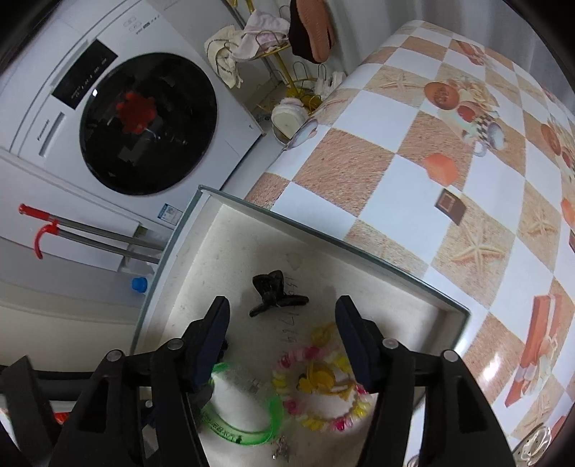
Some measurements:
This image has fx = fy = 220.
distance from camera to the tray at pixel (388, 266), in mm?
109 millimeters
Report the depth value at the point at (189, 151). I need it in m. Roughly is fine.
0.71 meters
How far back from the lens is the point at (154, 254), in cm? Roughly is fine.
65 centimeters
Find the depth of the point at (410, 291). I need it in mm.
120 millimeters
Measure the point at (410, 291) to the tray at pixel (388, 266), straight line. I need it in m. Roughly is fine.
0.03 meters
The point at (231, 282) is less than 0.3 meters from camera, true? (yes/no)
yes
